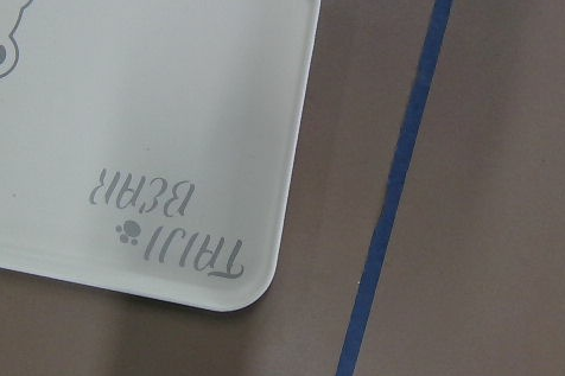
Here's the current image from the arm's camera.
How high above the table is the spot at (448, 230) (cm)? ~0.0cm
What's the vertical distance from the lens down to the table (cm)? ~33.9cm
